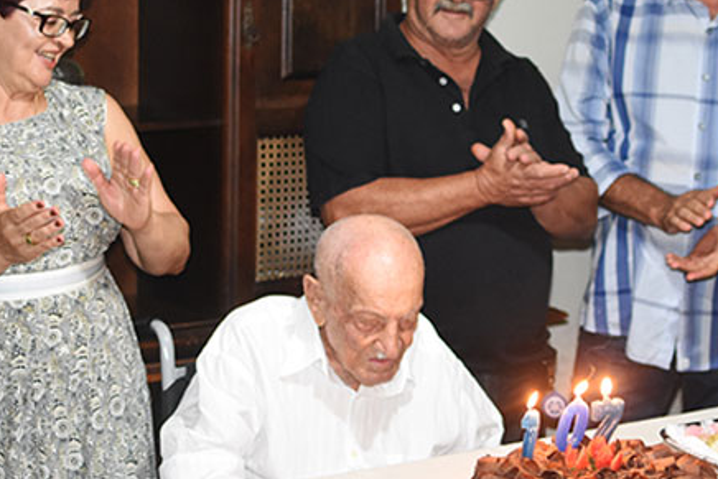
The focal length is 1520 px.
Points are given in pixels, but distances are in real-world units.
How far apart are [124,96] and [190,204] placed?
0.36 metres

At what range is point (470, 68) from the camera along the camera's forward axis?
3.26 m

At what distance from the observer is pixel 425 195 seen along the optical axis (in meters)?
3.05

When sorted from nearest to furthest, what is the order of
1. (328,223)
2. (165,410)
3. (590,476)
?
1. (590,476)
2. (165,410)
3. (328,223)

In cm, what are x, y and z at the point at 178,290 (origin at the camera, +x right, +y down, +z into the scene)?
(-43, 12, 363)

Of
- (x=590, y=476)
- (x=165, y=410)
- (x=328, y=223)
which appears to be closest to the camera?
(x=590, y=476)

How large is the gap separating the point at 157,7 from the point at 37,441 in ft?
4.54

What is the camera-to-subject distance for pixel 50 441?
2.60 metres

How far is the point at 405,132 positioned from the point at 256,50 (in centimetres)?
47

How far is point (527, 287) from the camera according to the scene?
3.22 m

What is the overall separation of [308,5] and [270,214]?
0.49 meters

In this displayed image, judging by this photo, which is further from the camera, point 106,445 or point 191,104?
point 191,104

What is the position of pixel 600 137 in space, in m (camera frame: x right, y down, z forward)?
(0.56, -0.24, 3.54)

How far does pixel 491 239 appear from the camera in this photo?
319 cm

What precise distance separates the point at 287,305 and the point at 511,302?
820mm

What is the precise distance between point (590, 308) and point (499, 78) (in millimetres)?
653

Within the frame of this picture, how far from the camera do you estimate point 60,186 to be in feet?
8.66

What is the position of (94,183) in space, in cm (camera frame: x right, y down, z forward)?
(-46, -10, 264)

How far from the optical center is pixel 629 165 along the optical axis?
11.6ft

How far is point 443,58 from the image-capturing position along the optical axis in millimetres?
3233

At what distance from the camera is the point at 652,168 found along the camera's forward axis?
352 centimetres

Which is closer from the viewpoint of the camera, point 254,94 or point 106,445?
point 106,445
